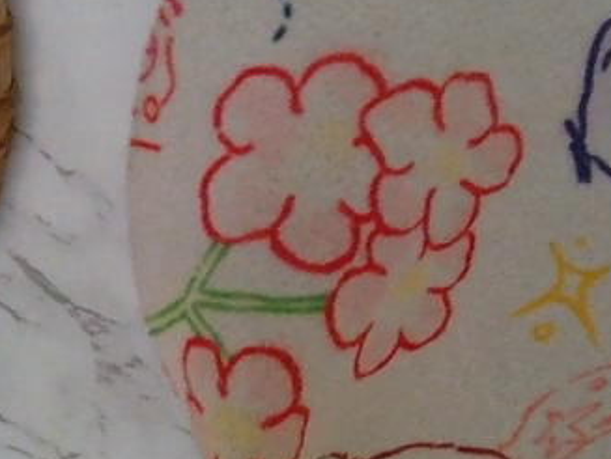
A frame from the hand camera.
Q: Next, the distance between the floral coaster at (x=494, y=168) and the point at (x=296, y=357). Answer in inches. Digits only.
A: 1.5
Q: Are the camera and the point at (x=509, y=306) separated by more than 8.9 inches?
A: no
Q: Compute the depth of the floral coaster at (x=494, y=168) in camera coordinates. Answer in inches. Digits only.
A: 4.0
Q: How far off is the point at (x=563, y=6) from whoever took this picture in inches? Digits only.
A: 3.8
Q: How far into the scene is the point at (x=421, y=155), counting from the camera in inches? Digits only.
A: 4.0
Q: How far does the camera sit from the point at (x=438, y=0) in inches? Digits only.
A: 3.9
